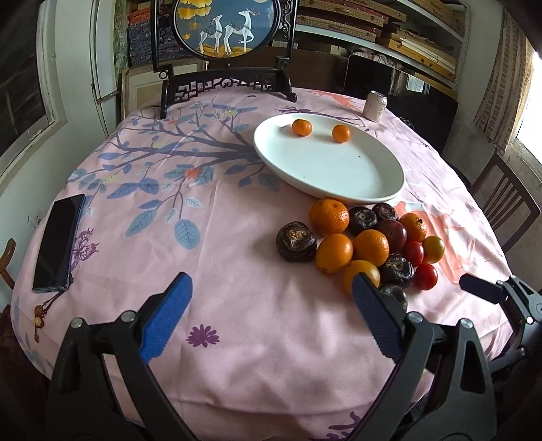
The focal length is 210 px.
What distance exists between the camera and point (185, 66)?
96.0 centimetres

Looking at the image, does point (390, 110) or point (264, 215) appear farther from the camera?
point (390, 110)

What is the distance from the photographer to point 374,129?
1.567 ft

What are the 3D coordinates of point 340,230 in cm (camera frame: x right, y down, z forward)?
(7.3, 1.6, 21.2)

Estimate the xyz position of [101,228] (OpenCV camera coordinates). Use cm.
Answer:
(-21.7, 1.7, 19.9)

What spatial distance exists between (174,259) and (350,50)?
1.548 m

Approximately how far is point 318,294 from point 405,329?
12.4 cm

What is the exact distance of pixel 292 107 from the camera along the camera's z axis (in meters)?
0.499

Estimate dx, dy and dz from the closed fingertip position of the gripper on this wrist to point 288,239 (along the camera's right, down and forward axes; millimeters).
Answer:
(17, -11, 69)

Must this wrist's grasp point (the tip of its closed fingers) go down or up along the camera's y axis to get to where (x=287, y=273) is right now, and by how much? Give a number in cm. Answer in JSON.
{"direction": "down", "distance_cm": 2.1}

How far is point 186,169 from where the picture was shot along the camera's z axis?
0.944 ft

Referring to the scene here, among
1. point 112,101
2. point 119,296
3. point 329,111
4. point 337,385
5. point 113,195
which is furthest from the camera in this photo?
point 112,101

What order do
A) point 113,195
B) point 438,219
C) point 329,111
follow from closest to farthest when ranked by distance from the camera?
point 113,195 < point 438,219 < point 329,111

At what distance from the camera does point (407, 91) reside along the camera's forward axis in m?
0.968

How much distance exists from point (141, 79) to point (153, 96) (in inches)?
6.67

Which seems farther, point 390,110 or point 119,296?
point 390,110

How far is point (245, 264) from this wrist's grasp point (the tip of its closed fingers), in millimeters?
72

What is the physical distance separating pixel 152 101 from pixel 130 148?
0.280 metres

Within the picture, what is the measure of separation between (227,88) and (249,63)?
65.2 cm

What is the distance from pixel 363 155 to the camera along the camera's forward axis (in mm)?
356

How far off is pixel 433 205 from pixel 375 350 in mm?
280

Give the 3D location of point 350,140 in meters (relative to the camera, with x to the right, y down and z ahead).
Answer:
(0.160, -0.150, 0.379)

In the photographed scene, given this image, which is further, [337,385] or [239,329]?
[239,329]

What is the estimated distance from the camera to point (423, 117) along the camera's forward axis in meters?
1.055

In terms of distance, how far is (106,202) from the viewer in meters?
0.230

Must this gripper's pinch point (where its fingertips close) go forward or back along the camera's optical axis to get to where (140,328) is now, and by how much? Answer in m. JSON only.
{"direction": "back", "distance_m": 0.070}

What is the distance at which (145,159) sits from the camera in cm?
30.3
